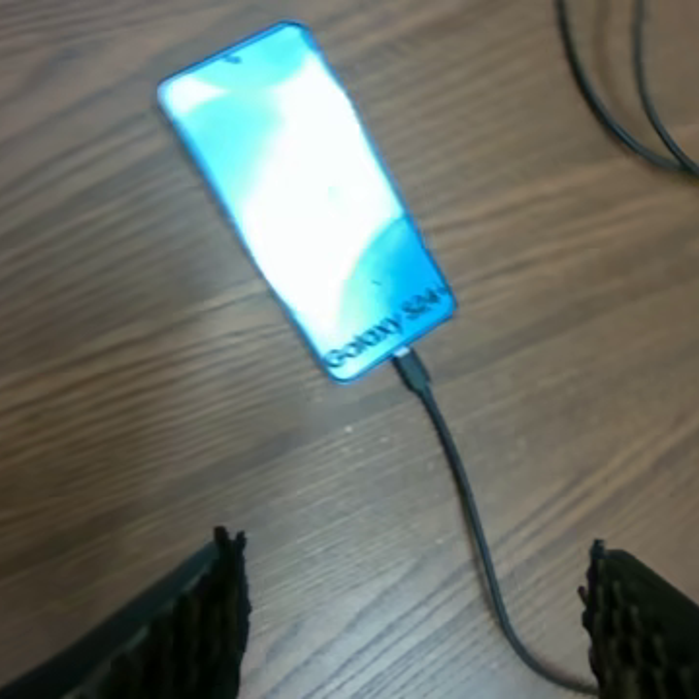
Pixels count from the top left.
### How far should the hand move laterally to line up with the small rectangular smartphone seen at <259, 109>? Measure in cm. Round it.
7 left

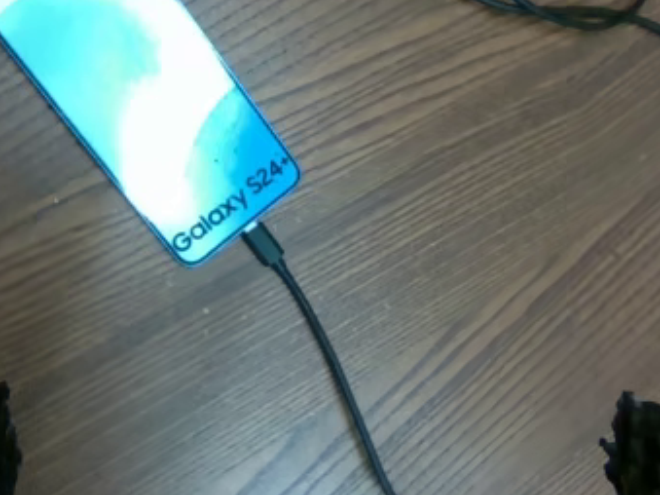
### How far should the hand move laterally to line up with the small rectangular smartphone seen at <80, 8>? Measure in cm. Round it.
11 left

